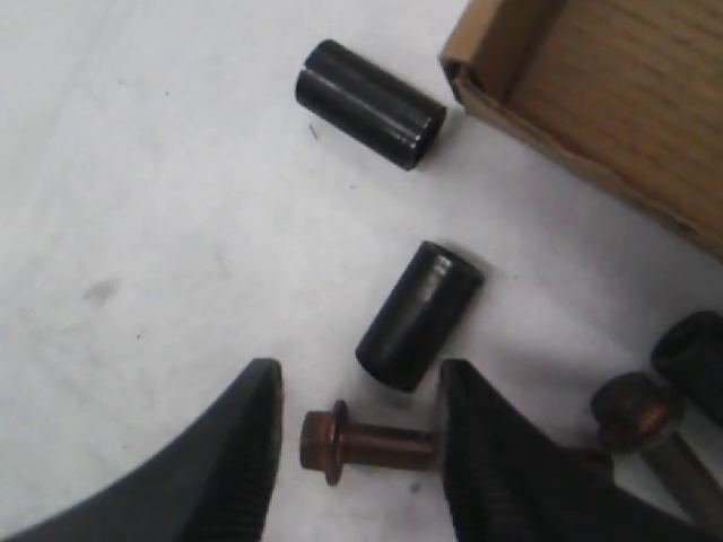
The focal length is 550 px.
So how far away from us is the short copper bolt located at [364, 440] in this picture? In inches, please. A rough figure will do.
Its depth is about 6in.
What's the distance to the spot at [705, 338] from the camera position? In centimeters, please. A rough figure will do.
12cm.
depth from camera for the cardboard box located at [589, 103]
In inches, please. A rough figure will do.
Close to 5in.
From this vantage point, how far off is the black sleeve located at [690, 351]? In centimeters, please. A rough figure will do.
That's 12cm.
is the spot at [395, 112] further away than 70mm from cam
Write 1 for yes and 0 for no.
1
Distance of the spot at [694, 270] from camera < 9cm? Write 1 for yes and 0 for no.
0
